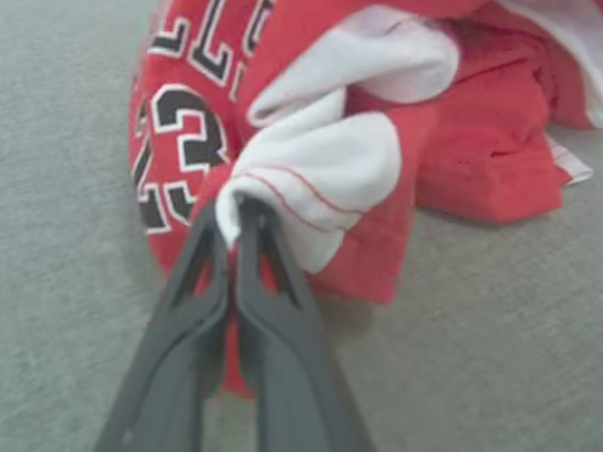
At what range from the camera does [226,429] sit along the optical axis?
0.449 ft

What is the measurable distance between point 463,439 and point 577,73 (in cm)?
13.4

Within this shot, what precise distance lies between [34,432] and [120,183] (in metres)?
0.085

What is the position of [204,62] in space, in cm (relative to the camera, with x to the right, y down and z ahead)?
(-2.2, -3.8, 13.2)

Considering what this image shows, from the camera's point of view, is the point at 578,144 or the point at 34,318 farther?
the point at 578,144

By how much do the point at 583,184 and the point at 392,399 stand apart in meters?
0.121

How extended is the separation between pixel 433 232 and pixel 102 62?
0.514 ft

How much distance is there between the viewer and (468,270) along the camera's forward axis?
7.27 inches

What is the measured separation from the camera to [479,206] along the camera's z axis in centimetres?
19.4

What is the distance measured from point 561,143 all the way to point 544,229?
5.1 cm

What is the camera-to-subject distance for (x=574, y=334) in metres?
0.175

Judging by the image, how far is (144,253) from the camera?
6.62 inches

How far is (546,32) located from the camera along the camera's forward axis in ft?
0.657

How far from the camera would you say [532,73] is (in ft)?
0.681

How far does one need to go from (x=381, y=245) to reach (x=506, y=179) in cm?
7.4

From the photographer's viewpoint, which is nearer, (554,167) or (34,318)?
(34,318)

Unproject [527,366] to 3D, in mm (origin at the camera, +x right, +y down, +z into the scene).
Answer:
(60, 38, 165)

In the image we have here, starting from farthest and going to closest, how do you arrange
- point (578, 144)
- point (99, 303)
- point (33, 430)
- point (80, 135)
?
point (578, 144), point (80, 135), point (99, 303), point (33, 430)

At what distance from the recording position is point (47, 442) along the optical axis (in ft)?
0.420

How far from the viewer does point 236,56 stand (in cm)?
13.2

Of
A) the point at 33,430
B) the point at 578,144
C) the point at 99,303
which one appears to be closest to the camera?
the point at 33,430

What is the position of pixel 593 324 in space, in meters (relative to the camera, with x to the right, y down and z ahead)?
(0.083, 0.028, 0.179)

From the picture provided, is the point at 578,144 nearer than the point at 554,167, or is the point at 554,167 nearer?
the point at 554,167
